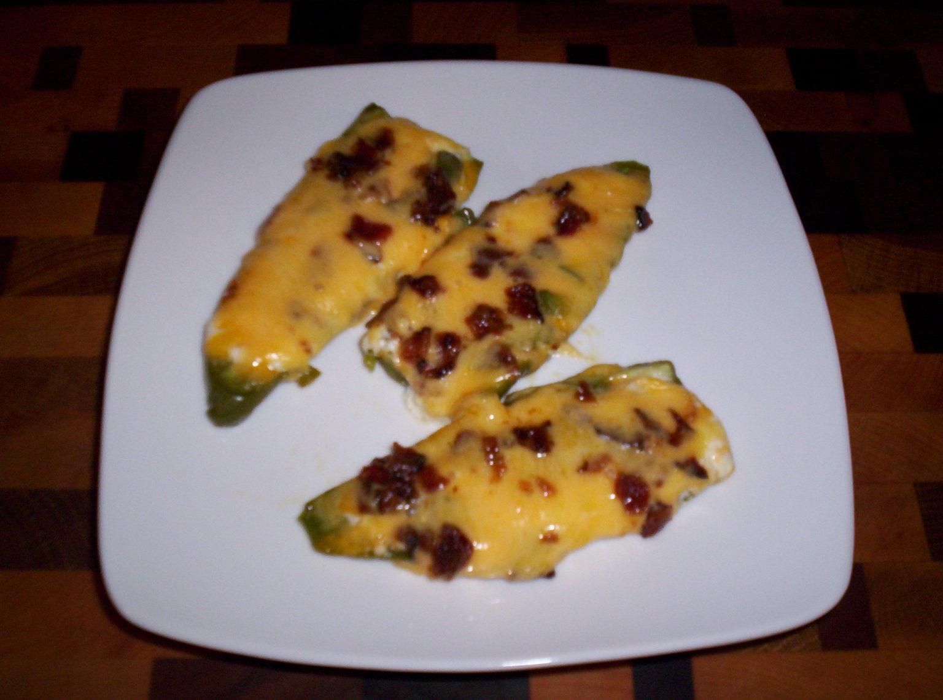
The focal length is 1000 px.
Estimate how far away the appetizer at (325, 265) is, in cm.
23.5
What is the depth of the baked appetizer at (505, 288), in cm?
23.6
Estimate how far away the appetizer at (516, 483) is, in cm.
20.8
